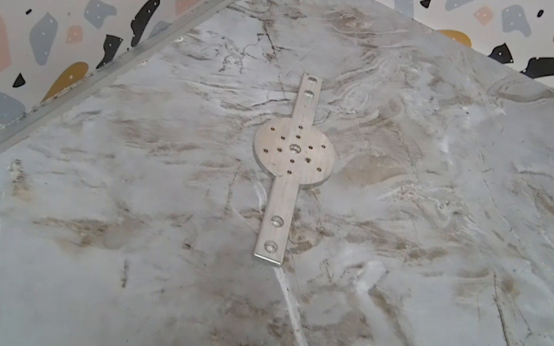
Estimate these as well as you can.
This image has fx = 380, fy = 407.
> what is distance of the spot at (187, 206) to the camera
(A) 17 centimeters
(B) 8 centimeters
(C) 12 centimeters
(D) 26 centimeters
(D) 26 centimeters
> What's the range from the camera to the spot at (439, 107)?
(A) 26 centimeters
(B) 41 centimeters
(B) 41 centimeters
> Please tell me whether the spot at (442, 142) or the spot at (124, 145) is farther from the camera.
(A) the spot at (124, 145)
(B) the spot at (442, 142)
(B) the spot at (442, 142)
